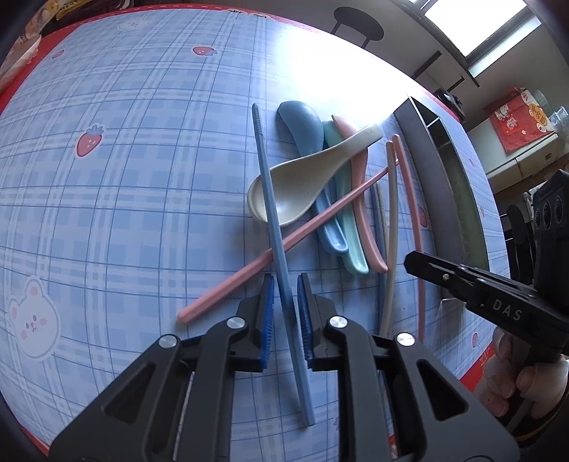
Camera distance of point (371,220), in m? 0.176 m.
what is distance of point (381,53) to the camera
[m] 0.879 m.
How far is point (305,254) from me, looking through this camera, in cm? 14.3 cm.
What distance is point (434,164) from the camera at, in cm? 20.3 cm.
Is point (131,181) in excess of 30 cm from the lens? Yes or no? No.
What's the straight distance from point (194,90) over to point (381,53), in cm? 132.7 cm.
